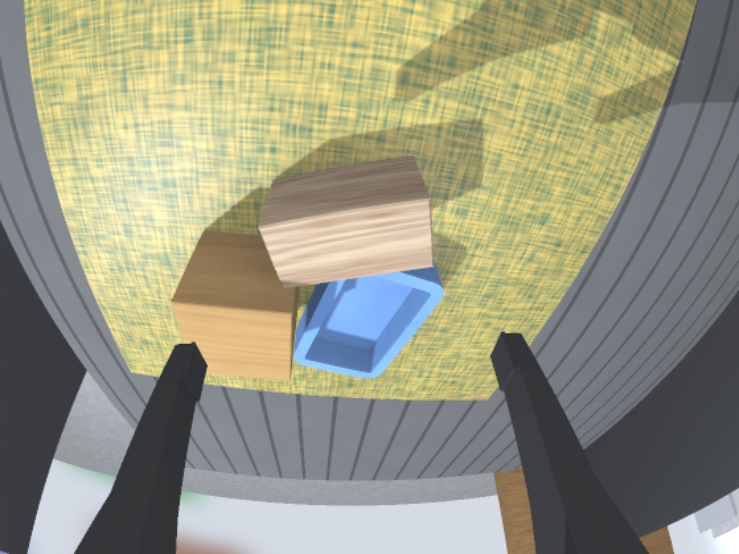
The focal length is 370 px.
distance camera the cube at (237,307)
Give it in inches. 6.6 inches from the camera.
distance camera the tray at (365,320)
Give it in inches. 10.4 inches from the camera.
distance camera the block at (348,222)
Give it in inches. 6.2 inches from the camera.
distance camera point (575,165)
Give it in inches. 7.5 inches from the camera.
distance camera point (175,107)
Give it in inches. 6.2 inches from the camera.
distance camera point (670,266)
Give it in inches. 10.0 inches from the camera.
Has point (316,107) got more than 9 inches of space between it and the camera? No
